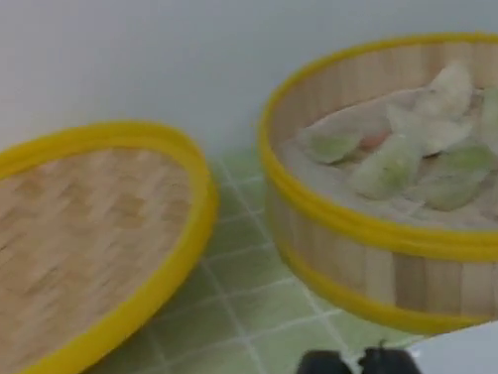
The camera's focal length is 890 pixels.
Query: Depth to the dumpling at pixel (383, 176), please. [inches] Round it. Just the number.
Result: 22
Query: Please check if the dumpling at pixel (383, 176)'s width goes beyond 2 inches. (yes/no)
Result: No.
